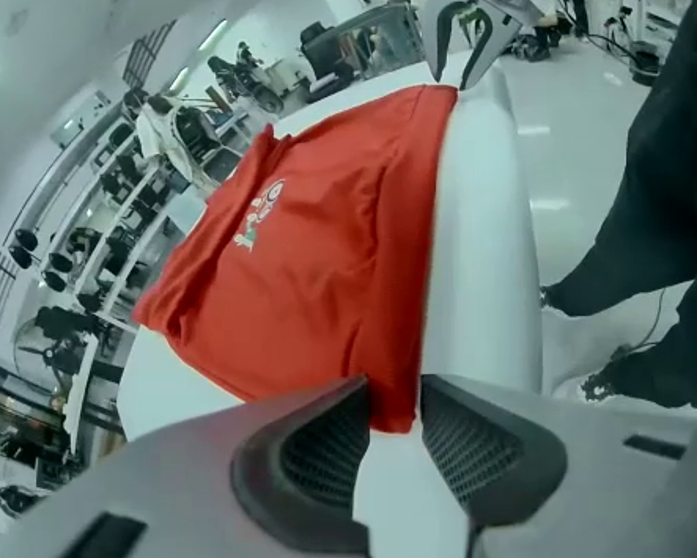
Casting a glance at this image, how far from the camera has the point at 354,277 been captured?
0.550 ft

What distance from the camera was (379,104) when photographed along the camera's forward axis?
0.27 m

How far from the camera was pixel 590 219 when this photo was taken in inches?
26.95

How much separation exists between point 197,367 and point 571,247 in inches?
46.01

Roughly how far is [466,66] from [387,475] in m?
0.36

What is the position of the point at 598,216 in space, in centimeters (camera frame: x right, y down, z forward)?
(107.5, -26.2, 66.6)

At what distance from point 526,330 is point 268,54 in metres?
6.38

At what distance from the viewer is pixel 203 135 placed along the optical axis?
1574 millimetres

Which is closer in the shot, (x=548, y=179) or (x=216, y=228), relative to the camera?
(x=216, y=228)

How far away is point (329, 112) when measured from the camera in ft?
1.39

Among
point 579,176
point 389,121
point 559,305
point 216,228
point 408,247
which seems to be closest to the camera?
point 408,247

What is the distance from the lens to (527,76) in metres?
1.32

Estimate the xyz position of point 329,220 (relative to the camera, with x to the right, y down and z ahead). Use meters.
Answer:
(-0.018, -0.052, 0.212)

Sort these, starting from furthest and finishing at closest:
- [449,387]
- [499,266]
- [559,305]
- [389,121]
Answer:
1. [559,305]
2. [389,121]
3. [499,266]
4. [449,387]

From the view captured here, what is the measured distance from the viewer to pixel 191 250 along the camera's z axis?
1.045 ft

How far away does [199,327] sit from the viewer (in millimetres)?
256

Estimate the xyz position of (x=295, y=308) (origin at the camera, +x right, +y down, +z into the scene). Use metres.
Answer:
(-0.042, 0.023, 0.188)

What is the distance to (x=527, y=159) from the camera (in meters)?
0.99

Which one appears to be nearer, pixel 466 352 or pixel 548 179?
pixel 466 352

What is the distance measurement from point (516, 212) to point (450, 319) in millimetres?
88

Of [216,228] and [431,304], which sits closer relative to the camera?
[431,304]

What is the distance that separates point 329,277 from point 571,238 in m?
1.08

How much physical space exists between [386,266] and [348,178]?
111 millimetres
